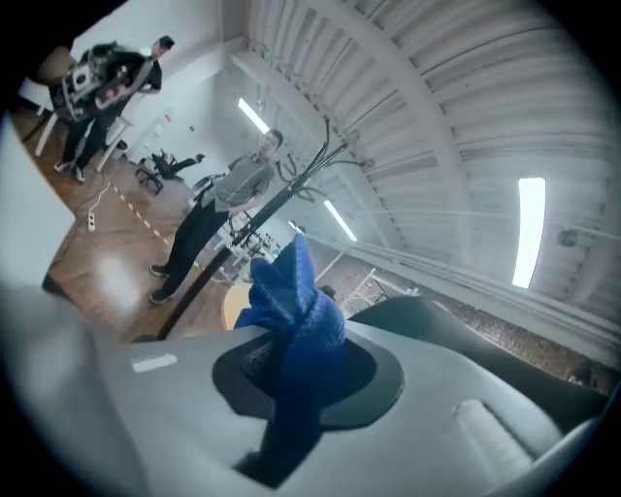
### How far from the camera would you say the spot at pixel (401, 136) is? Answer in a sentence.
The spot at pixel (401, 136) has a depth from the camera of 54.1 in.

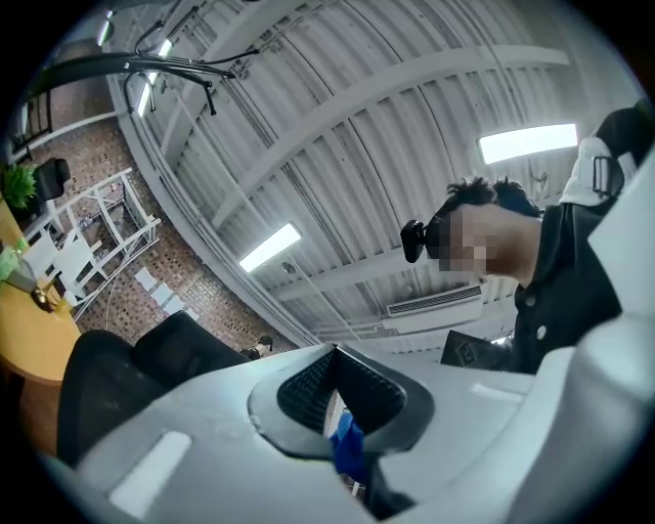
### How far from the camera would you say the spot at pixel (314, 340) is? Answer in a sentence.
The spot at pixel (314, 340) has a depth from the camera of 125.9 in.

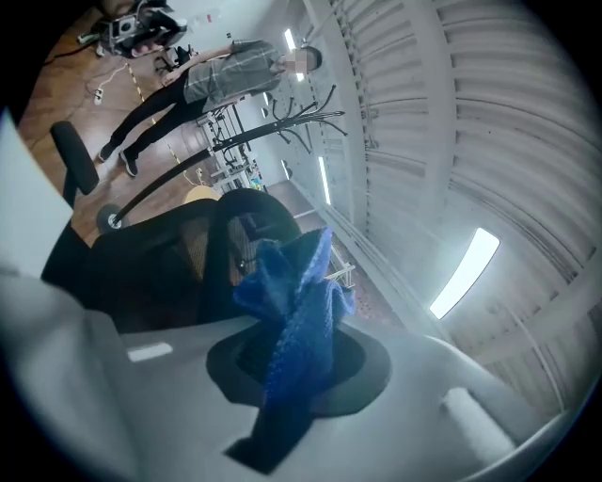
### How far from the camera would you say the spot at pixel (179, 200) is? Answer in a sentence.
The spot at pixel (179, 200) has a depth from the camera of 58.4 in.

